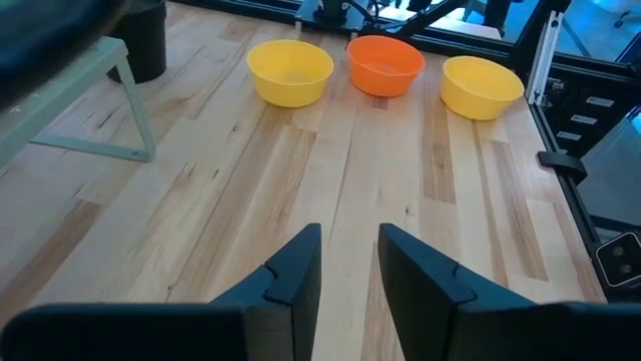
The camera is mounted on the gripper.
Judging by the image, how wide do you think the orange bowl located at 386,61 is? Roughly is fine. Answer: The orange bowl located at 386,61: about 11 cm.
